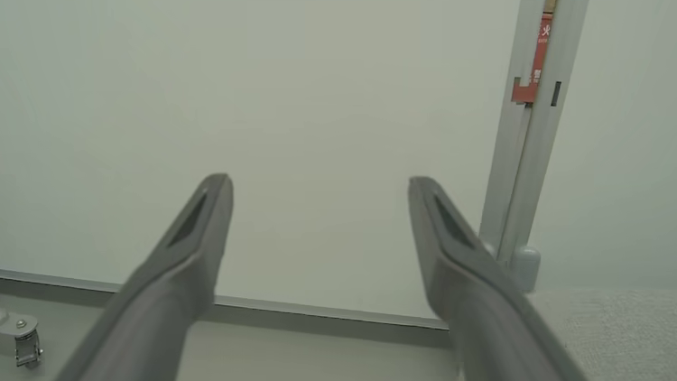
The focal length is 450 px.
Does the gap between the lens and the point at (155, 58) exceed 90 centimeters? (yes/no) no
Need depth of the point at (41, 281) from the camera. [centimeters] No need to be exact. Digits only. 84
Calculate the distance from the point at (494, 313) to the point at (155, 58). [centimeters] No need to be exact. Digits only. 68
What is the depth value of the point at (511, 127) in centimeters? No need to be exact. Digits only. 66
